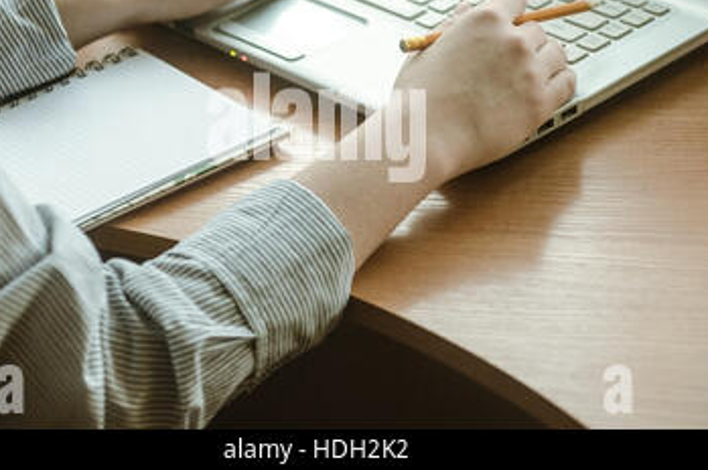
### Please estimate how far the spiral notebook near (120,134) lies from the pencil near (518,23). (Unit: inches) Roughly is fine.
~10 inches

